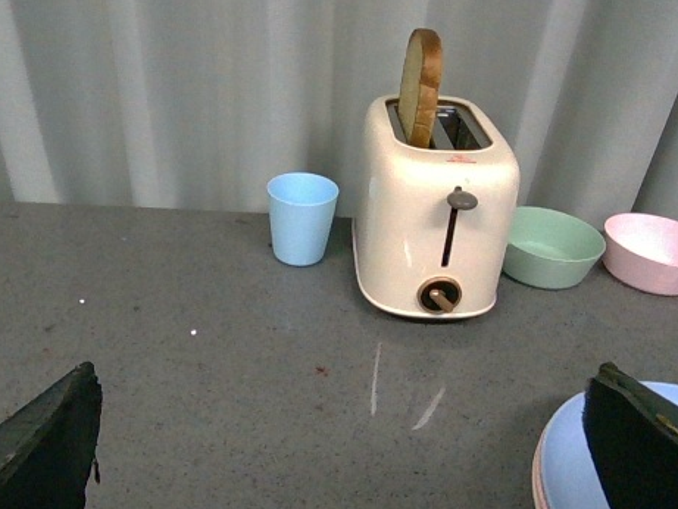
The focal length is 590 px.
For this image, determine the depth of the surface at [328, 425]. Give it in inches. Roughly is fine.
18 inches

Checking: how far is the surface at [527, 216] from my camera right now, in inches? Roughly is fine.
29 inches

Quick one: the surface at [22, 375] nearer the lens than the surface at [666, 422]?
no

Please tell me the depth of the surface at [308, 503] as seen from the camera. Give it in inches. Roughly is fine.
16 inches

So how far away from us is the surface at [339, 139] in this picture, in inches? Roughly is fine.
29 inches

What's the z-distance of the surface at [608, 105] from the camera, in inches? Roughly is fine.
28 inches

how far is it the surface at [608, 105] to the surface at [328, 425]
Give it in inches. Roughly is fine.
20 inches

